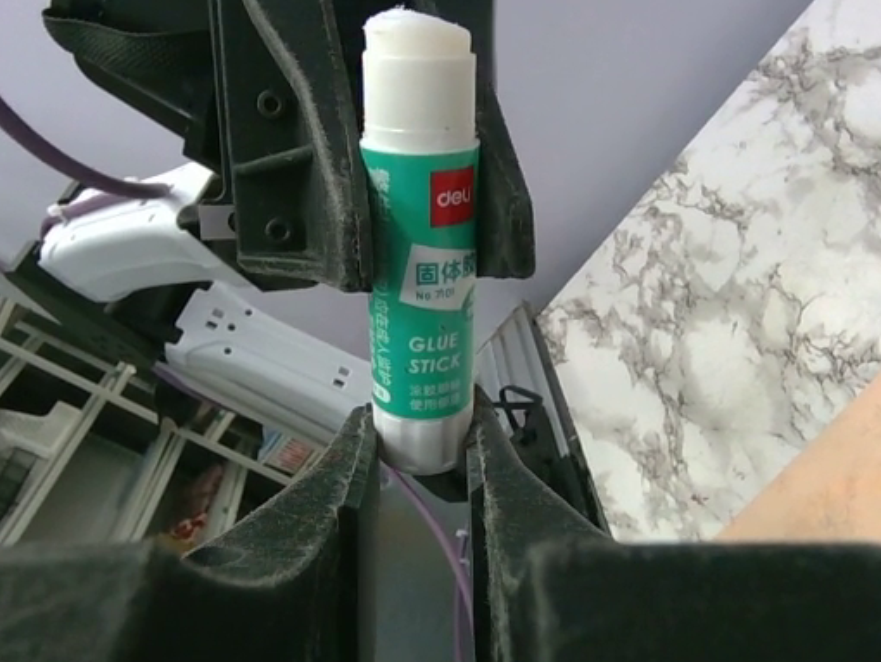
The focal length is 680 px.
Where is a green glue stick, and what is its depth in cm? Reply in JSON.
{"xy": [418, 146], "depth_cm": 10.1}
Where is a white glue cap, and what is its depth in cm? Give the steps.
Location: (418, 61)
Edges: (418, 153), (421, 13)
Apparent size = sqrt((421 - 418)^2 + (153 - 13)^2) = 140 px
Actual size: about 1.9 cm
Distance from the camera = focal length * actual size / apparent size = 680 * 1.9 / 140 = 9.2 cm
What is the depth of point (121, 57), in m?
0.230
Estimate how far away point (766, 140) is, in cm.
59.5
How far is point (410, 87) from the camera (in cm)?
9.8
